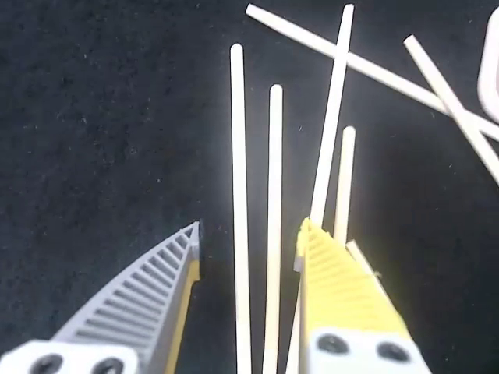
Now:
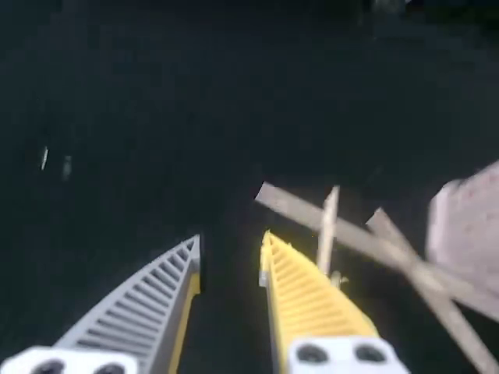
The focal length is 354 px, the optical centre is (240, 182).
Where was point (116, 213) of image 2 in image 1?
[34, 59]
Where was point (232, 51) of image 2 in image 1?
out of view
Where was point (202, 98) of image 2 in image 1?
out of view
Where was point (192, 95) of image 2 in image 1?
out of view
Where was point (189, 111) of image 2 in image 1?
out of view
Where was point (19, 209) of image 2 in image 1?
out of view
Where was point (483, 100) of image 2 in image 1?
out of view
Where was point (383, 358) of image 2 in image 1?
on the gripper
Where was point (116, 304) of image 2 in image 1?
on the gripper
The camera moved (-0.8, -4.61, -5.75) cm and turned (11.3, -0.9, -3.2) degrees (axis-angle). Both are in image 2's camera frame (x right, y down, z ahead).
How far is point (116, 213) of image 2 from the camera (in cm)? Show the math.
In image 1: (34, 59)
Lens distortion: small
Corrected for the turn = (34, 59) rotated by (-11.3, 0.9, 3.2) degrees = (56, 123)
Disparity in y = 123 − 213 = -90 px
Pixels from centre = 123 − 182 = -59 px
Depth = (focal length × move down − pixels from centre × move ahead) / disparity = (354 × (-4.61) − (-59) × (-5.75)) / (-90) = (-1631.94 − 339.25) / (-90) = -1971.19 / (-90) = 21.9 cm
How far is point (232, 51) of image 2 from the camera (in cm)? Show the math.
In image 1: out of view, so can't triangulate
Depth by eye ≈ 28.8 cm
